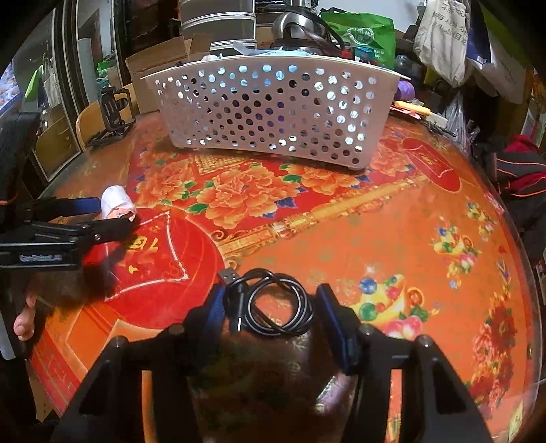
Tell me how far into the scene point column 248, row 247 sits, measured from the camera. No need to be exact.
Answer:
16 centimeters
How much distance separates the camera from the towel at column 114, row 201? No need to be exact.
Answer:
16 centimeters
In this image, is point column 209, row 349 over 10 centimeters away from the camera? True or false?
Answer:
false
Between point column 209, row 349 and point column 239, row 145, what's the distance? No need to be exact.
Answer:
22 centimeters
